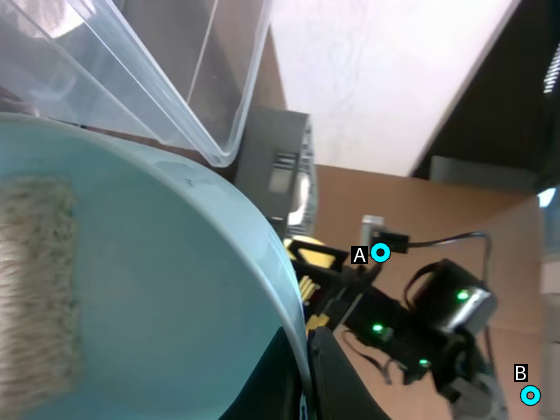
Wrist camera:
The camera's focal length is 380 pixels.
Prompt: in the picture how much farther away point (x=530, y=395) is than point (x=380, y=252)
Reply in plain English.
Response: Point (x=530, y=395) sits 0.576m further back.

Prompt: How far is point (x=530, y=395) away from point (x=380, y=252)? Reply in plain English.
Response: It's about 0.931m.

